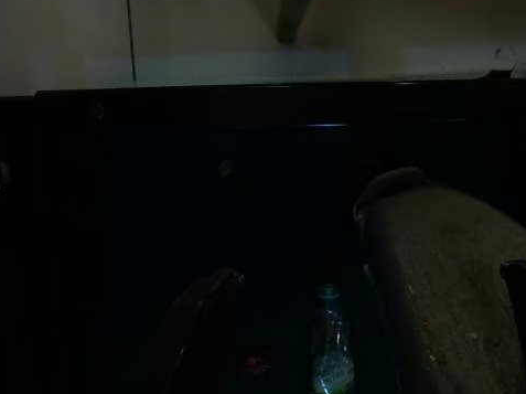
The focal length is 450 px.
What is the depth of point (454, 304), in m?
0.131
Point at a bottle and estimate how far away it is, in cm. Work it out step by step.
Location: (332, 370)
Edges: (314, 355), (351, 355)
Apparent span = 351 - 314 = 37 px
True span ≈ 4.3 cm
Distance = focal length × true span / apparent span = 450 × 4.3 / 37 = 52.3 cm
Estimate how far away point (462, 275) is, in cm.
14.1
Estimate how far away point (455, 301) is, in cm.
13.1
